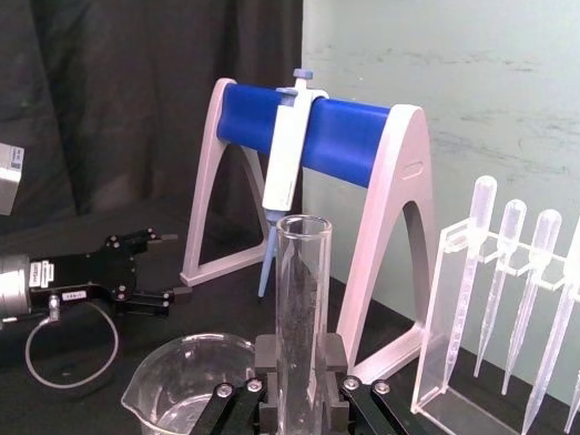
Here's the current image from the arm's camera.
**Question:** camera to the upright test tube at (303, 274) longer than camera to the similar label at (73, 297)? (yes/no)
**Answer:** no

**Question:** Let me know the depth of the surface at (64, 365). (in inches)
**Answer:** 18.2 in

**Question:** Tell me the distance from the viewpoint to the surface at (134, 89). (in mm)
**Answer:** 800 mm

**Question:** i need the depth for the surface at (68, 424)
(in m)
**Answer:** 0.397 m

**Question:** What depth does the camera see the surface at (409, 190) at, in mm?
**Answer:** 378 mm

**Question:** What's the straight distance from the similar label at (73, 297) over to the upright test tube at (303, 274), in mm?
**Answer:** 356 mm

